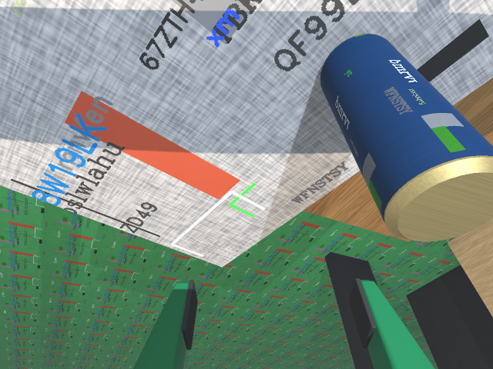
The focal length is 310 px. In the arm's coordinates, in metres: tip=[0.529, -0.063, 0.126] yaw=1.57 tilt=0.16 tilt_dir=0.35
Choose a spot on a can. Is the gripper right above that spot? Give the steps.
Can: pixel (408, 142)
Going straight down, the gripper lands at: (248, 95)
Offset right in the image ≈ 0.061 m
Offset up in the image ≈ 0.038 m, ignoring height (the point only appears below the landing spot because of the viewpoint)
Image right, in the arm's axes = (cos(yaw), sin(yaw)) = (cos(1.57), sin(1.57)) = (0.001, 1.000)
Image up, in the arm's axes = (-sin(yaw), cos(yaw)) = (-1.000, 0.001)
Move = offset right × image right + offset up × image up = 0.061 × (0.001, 1.000) + 0.038 × (-1.000, 0.001) = (-0.038, 0.061) m
Goal = tip + move = (0.529, -0.063) + (-0.038, 0.061) = (0.491, -0.002) m
Distance to move = √((-0.038)² + 0.061²) = 0.072 m
Lined up (within 0.02 m)? 0.072 ≥ 0.02, so no
